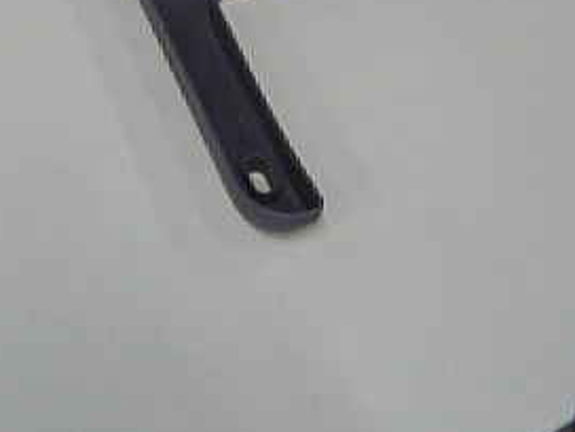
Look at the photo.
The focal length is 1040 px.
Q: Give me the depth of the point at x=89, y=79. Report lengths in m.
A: It's about 0.460 m away.
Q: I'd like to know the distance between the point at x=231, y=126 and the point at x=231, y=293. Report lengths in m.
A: Looks like 0.078 m.
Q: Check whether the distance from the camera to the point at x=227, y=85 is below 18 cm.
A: No.
